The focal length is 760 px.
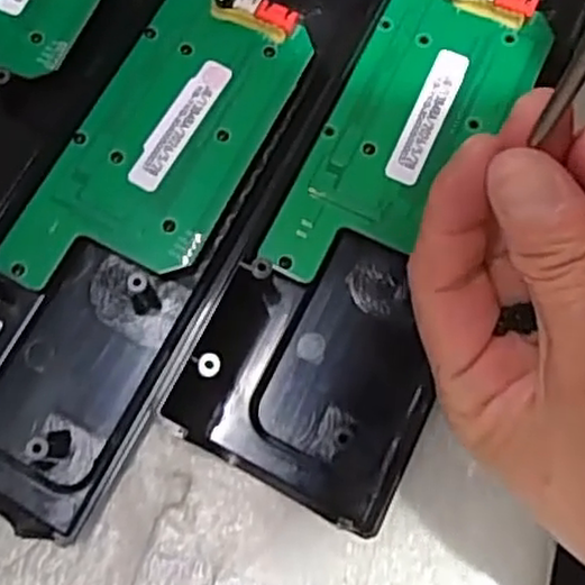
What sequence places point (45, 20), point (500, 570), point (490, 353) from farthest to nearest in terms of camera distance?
point (45, 20) > point (500, 570) > point (490, 353)

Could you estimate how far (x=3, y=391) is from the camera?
227 millimetres

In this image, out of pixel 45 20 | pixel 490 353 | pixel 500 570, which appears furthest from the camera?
pixel 45 20

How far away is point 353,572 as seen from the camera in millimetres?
223

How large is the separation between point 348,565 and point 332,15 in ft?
0.569

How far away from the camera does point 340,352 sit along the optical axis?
9.26 inches

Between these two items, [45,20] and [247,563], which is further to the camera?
[45,20]

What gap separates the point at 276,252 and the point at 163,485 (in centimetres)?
7.4

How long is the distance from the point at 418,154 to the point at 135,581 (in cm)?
14.8

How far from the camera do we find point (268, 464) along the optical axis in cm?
22.4

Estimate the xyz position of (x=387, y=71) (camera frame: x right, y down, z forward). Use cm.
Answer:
(3.2, -7.3, 24.5)

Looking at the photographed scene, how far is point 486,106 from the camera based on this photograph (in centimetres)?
24.1

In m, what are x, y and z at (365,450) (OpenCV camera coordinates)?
(0.020, 0.043, 0.227)

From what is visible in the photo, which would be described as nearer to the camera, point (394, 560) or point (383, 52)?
point (394, 560)

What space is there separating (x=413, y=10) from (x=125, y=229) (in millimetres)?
121

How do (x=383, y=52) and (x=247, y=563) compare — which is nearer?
(x=247, y=563)

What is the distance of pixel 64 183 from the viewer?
23.4 centimetres

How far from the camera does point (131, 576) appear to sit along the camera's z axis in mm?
224

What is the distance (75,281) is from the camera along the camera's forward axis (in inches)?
9.25

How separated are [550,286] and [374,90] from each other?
0.109m

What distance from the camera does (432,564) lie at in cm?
22.4

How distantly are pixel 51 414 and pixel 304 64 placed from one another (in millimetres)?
135

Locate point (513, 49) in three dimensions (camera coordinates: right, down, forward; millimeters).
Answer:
(73, -80, 245)
